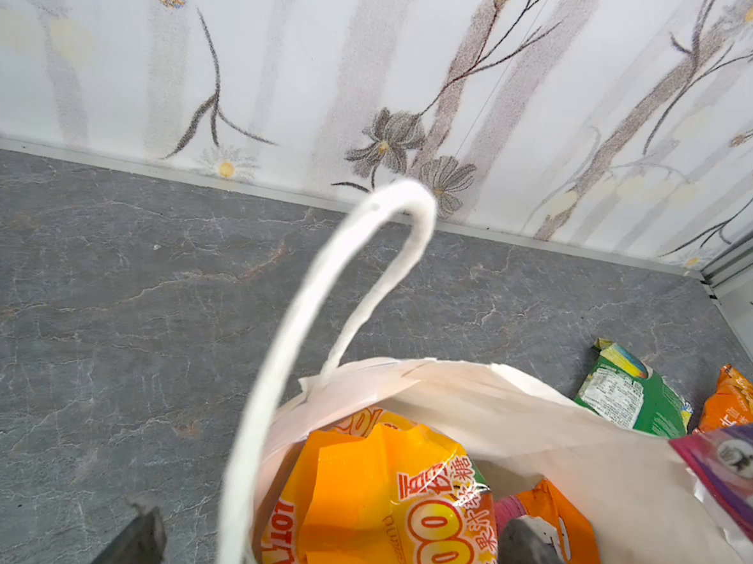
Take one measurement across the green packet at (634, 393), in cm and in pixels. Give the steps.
Physical size ≈ 12.6 cm
Edge pixels: (592, 370), (687, 423)
Size in pixels = √((687 − 592)² + (423 − 370)²) = 109 px
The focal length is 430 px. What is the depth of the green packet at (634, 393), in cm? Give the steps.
Distance from the camera = focal length × physical size / size in pixels = 430 × 12.6 / 109 = 49.7 cm
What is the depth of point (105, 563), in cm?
7.6
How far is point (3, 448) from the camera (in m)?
0.314
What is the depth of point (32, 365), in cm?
35.0
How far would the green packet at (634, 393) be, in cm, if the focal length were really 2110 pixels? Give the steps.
Distance from the camera = focal length × physical size / size in pixels = 2110 × 12.6 / 109 = 243.9 cm
